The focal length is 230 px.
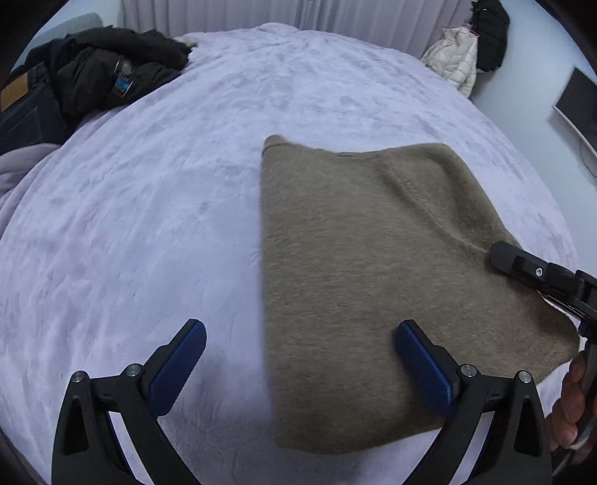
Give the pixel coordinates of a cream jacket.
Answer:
(455, 62)

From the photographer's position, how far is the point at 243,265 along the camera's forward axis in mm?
187

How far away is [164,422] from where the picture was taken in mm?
107

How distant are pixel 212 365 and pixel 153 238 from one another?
0.130m

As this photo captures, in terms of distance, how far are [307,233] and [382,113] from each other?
334 mm

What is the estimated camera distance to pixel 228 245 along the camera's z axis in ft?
0.642

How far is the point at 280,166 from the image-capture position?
21.3 centimetres

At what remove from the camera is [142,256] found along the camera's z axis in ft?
0.589

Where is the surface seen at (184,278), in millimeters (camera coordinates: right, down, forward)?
(-95, 29, 174)

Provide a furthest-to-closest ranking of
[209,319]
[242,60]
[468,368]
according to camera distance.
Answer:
1. [242,60]
2. [209,319]
3. [468,368]

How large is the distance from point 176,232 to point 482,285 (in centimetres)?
25.7

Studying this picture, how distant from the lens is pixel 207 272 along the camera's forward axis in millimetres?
180

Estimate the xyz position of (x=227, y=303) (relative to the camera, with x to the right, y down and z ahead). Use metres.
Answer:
(-0.056, 0.047, 0.169)

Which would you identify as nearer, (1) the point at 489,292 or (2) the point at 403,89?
(1) the point at 489,292

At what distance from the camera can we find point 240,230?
0.673 ft

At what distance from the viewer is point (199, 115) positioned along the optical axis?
0.968 feet

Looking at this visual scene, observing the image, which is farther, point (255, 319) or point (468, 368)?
point (255, 319)

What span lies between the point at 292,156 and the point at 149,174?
0.177 meters

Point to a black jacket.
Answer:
(111,66)
